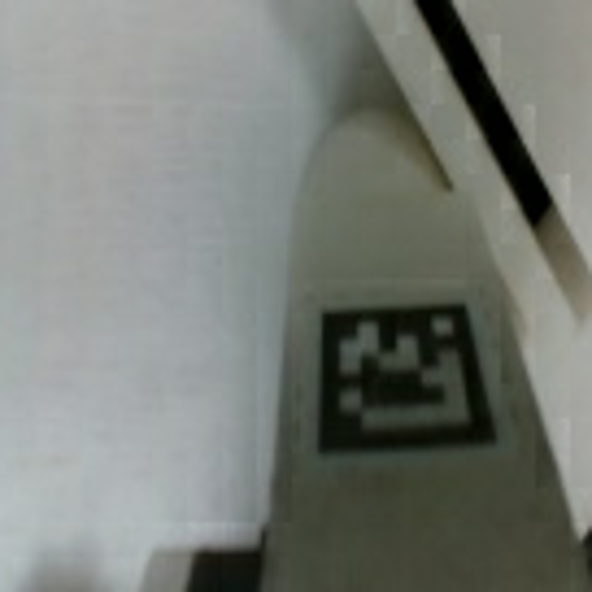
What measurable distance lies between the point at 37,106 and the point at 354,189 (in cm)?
6.6

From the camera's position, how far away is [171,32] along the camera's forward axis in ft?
0.453

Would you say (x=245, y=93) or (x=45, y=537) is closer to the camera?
(x=245, y=93)

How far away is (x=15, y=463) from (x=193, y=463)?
3.9 centimetres

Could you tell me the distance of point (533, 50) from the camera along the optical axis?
0.362ft

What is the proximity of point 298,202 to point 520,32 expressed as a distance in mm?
47

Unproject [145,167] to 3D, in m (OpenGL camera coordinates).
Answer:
(-0.031, 0.015, -0.144)

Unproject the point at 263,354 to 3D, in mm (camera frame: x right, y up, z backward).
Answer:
(-7, -7, -152)

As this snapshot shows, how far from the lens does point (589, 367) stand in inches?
4.83

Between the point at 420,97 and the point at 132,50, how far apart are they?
0.060 m

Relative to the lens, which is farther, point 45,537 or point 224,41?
point 45,537

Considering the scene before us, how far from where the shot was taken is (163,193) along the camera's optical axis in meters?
0.145

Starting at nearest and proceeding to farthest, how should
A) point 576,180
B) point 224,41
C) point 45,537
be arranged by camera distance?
point 576,180 → point 224,41 → point 45,537

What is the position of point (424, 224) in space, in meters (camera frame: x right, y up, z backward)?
(0.021, 0.007, -0.112)

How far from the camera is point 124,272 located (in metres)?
0.150

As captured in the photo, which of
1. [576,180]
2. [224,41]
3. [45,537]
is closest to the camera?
[576,180]

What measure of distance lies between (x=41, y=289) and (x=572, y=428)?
0.358 ft

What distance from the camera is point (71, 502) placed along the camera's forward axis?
0.162 meters

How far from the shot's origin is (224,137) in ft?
0.466

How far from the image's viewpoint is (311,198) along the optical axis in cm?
12.7

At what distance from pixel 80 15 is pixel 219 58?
2.7cm

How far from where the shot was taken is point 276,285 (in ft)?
0.488

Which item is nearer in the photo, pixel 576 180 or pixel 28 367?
pixel 576 180
